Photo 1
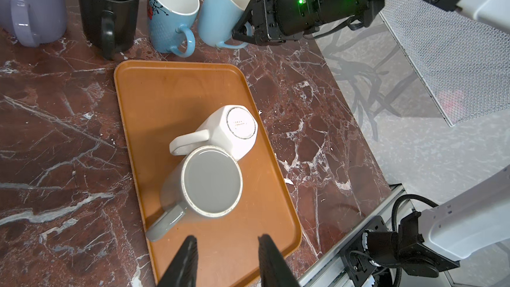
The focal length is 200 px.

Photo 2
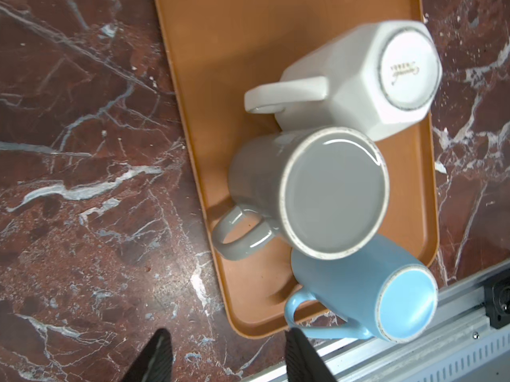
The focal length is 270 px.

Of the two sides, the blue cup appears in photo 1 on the left.
